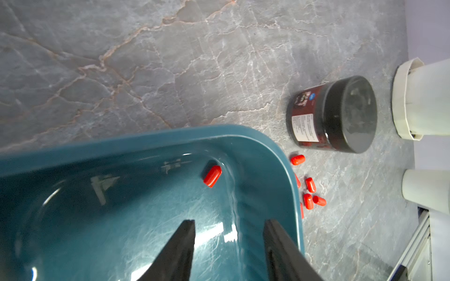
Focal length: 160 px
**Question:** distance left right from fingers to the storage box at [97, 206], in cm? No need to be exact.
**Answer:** left by 9 cm

